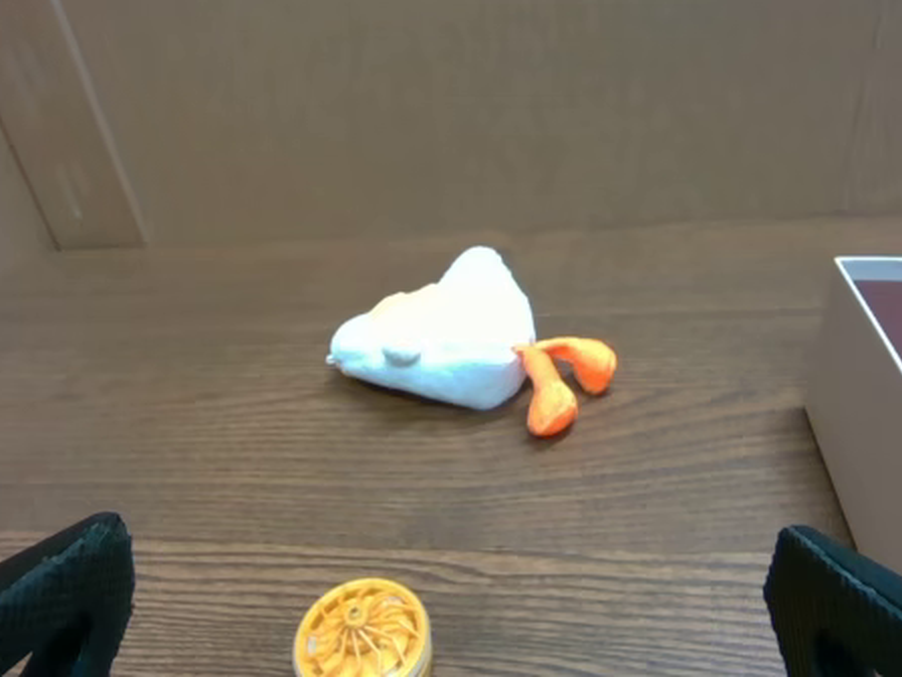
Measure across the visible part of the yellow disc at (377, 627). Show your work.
True span: about 5.0 cm
Opposite edges: (298, 627), (429, 627)
Span in the image = 429 - 298 = 131 px
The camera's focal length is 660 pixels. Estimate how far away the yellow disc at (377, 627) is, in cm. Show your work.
Depth = focal length * true span / span in the image = 660 * 5.0 / 131 = 25.2 cm
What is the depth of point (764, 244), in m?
0.536
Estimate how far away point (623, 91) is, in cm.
54.2
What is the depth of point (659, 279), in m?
0.506
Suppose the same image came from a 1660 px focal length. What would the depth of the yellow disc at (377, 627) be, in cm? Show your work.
Depth = focal length * true span / span in the image = 1660 * 5.0 / 131 = 63.4 cm
